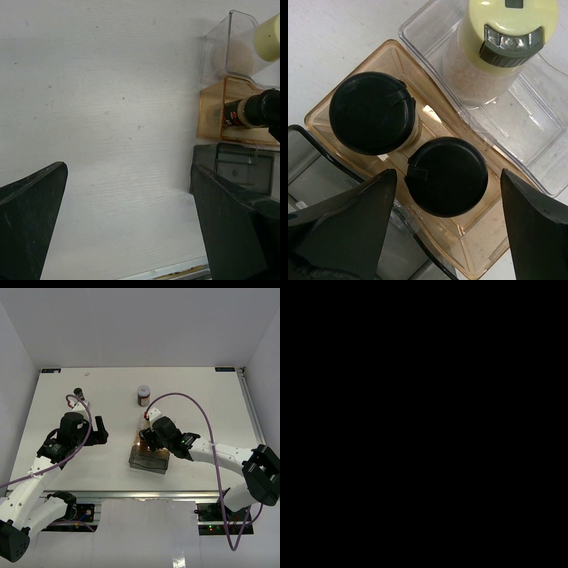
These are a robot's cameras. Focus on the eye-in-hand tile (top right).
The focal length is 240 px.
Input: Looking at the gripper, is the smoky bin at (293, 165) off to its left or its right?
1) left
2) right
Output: 1)
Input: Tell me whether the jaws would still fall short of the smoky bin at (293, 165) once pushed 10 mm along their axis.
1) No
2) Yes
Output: 2)
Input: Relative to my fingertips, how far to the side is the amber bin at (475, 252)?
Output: right 2.0 cm
